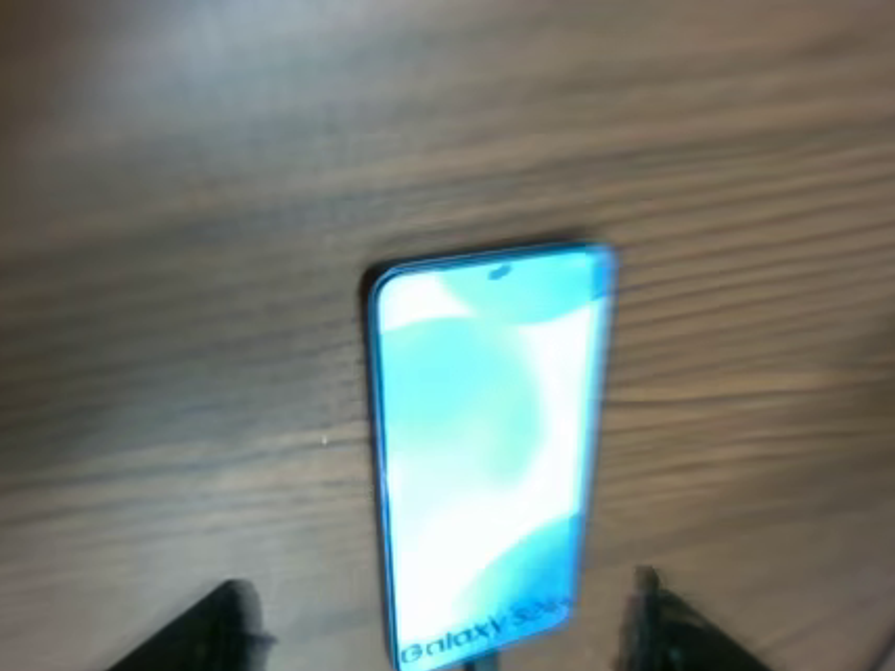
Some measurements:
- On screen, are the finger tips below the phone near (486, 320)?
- Yes.
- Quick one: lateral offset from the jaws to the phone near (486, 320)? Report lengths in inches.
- 0.4 inches right, more or less.
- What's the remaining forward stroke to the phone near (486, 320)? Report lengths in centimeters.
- Looks like 11.6 centimeters.
